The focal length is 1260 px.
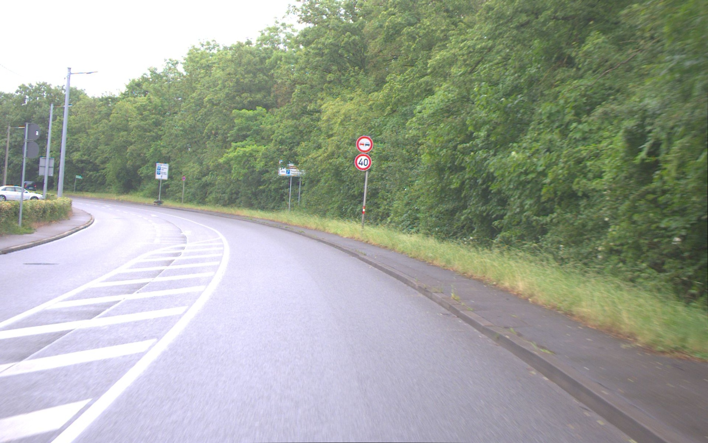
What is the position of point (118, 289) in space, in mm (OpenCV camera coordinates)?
(-3830, 1186, 20791)

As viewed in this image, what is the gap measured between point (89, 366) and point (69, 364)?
14.7 inches

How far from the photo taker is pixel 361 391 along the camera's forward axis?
33.4ft

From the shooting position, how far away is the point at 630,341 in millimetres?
13374

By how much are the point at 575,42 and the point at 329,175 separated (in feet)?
151

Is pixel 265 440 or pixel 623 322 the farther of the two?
pixel 623 322

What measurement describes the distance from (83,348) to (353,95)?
53661 mm

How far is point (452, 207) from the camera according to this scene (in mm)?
38470

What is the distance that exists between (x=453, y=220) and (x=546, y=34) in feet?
46.6

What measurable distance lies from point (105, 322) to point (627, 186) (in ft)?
28.1

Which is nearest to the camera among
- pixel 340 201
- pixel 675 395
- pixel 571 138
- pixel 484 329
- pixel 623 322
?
pixel 675 395

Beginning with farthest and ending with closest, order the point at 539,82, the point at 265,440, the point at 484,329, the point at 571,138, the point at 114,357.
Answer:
the point at 539,82
the point at 571,138
the point at 484,329
the point at 114,357
the point at 265,440

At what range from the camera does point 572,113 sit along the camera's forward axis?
2477cm

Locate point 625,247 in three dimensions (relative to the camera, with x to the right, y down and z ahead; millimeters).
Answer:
(4467, 492, 20638)

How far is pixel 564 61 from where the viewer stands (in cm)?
2931

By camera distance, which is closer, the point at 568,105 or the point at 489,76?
the point at 568,105

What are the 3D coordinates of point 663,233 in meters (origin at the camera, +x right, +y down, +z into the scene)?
(4.69, 0.25, 19.02)

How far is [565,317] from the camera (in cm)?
1597

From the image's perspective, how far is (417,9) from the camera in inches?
2144

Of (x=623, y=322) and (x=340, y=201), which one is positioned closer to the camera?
(x=623, y=322)

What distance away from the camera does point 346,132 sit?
200ft

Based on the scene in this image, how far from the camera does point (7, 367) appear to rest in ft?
37.5

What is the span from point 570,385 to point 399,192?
37672mm
